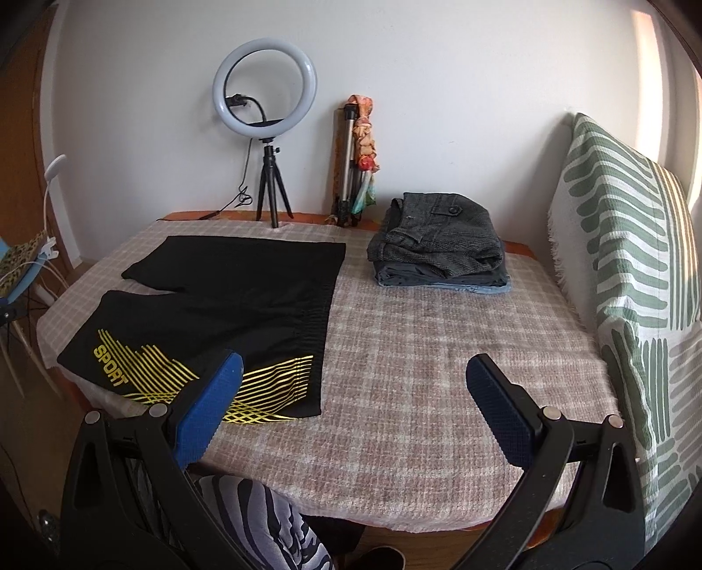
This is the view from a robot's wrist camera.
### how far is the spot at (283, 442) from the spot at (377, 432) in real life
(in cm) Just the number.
10.1

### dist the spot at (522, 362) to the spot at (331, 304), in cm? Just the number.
33.1

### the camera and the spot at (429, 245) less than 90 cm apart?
yes

